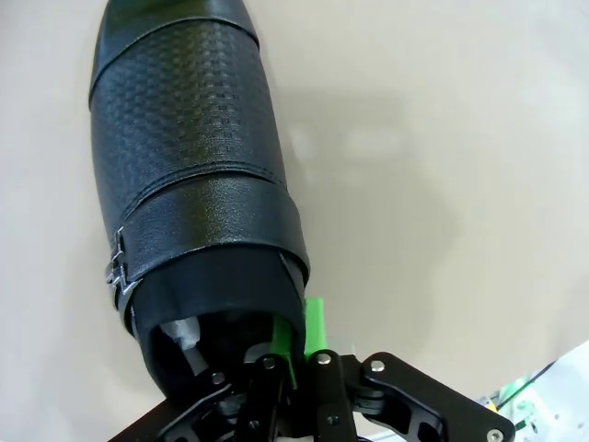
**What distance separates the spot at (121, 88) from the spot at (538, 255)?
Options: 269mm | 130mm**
269mm

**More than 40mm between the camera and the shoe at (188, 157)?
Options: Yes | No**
Yes

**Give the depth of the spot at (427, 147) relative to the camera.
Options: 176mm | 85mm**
176mm

